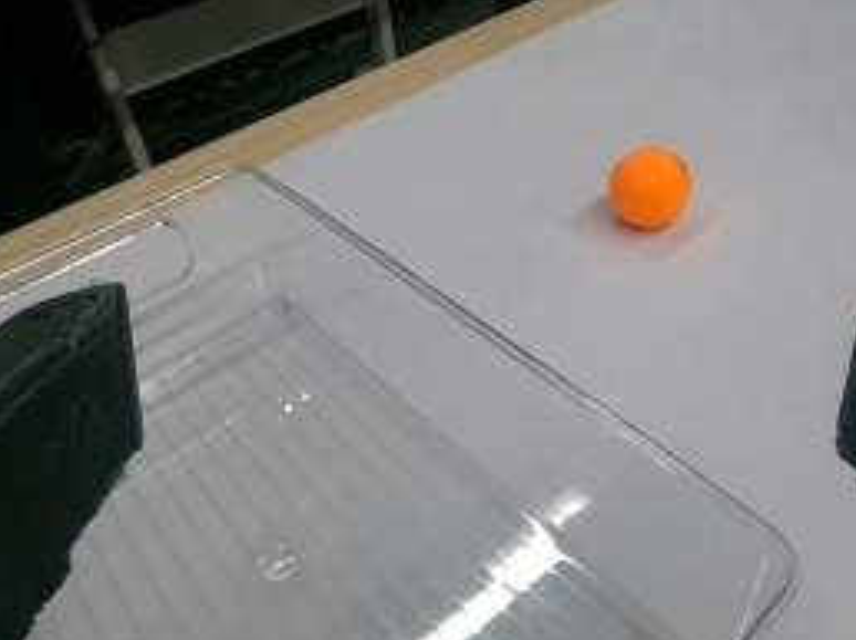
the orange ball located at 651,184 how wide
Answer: 3.9cm.
